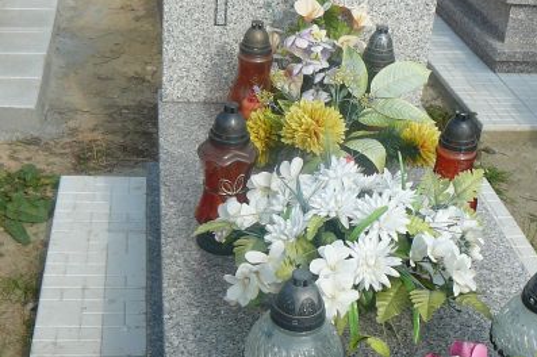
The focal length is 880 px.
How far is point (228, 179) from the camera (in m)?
1.975
